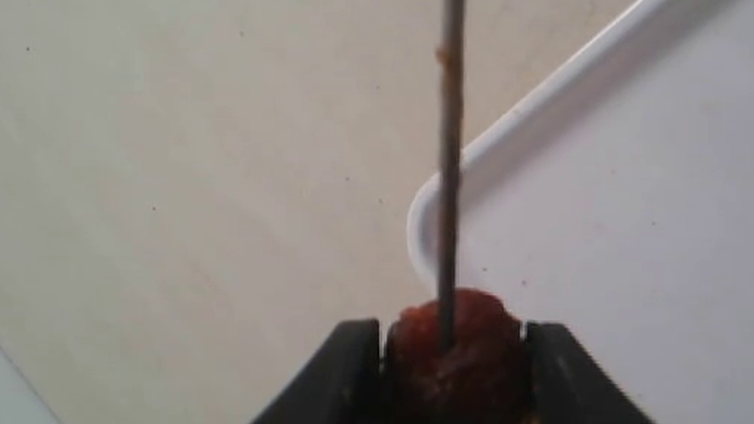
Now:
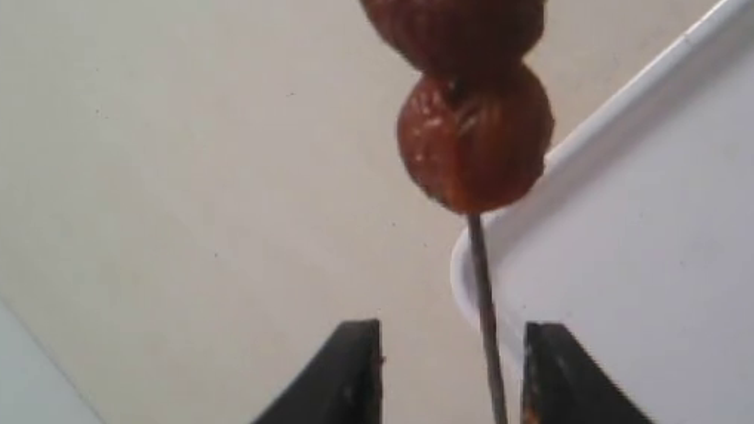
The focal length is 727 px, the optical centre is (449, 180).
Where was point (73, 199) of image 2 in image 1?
[0, 144]
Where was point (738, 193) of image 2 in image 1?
[717, 150]
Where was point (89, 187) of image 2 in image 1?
[17, 132]
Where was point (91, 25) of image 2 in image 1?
out of view
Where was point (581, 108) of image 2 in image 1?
[554, 55]
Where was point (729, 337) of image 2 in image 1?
[700, 303]
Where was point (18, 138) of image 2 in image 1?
out of view
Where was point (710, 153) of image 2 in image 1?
[690, 106]
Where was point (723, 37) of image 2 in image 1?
out of view
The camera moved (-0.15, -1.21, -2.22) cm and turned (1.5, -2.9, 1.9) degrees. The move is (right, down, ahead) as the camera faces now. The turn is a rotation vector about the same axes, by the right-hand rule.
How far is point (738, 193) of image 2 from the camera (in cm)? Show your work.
In image 1: (717, 150)
Lens distortion: small
With the camera's turn undone = (717, 150) rotated by (-1.5, 2.9, -1.9) degrees = (758, 159)
Disparity in y = 159 - 193 = -34 px
Pixels from centre = 159 - 180 = -21 px
Depth = (focal length * move down - pixels from centre * move ahead) / disparity = (727 * (-1.21) - (-21) * (-2.22)) / (-34) = (-879.67 - 46.62) / (-34) = -926.29 / (-34) = 27.2 cm
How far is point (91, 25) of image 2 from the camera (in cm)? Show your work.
In image 1: out of view, so can't triangulate
Estimated depth ≈ 40.0 cm
